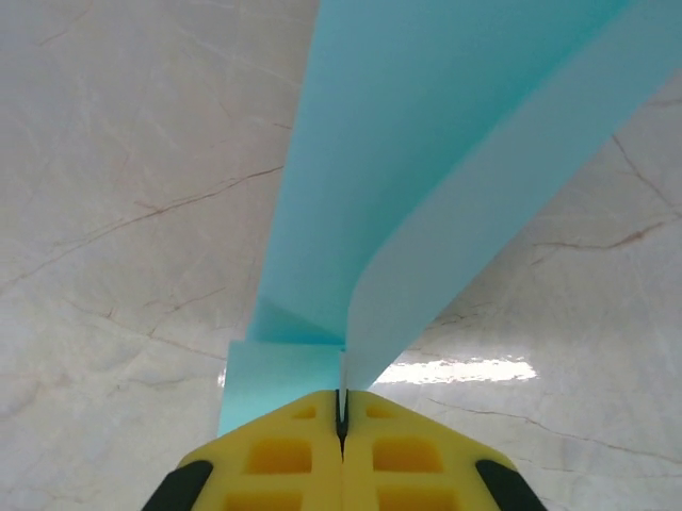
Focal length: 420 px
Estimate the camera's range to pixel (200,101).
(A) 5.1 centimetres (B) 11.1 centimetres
(B) 11.1 centimetres

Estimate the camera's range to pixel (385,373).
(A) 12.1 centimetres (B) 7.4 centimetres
(A) 12.1 centimetres

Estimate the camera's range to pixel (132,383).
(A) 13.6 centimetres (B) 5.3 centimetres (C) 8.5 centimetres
(A) 13.6 centimetres

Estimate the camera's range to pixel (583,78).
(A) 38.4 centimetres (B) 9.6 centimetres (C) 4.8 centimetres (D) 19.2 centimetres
(B) 9.6 centimetres

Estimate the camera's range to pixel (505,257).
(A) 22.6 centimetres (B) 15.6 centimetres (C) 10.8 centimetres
(C) 10.8 centimetres

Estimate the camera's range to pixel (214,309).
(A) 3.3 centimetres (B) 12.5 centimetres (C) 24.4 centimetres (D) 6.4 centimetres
(B) 12.5 centimetres

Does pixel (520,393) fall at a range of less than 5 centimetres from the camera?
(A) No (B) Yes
(A) No

